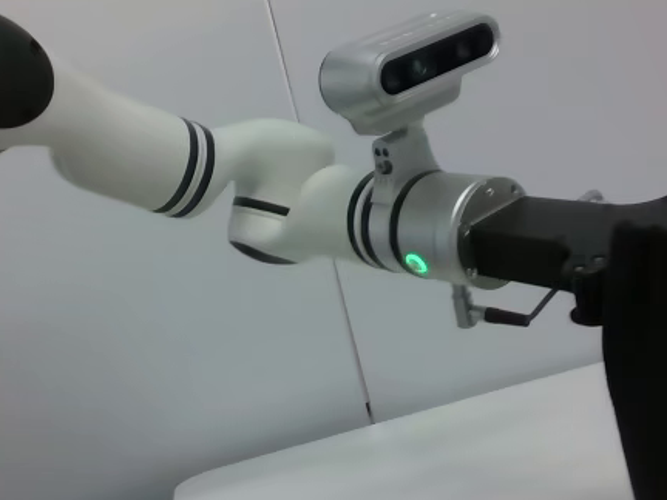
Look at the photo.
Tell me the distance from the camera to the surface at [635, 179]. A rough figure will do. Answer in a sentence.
From the viewpoint of this photo, the surface at [635, 179] is 901 mm away.
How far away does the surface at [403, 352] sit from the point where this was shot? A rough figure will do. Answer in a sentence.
Along the camera's viewing axis, the surface at [403, 352] is 884 mm out.
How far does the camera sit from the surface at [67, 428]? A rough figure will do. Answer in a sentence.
Relative to the camera, the surface at [67, 428] sits at a depth of 845 mm.
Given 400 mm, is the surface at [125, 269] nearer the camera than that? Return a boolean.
False
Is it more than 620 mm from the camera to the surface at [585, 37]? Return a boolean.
True
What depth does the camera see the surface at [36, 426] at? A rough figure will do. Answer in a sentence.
The depth at the surface at [36, 426] is 842 mm.
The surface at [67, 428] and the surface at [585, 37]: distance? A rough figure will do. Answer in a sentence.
As the crow flies, the surface at [67, 428] to the surface at [585, 37] is 597 mm.
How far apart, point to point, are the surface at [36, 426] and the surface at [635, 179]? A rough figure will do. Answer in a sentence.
From the surface at [36, 426] to the surface at [635, 179] it is 603 mm.
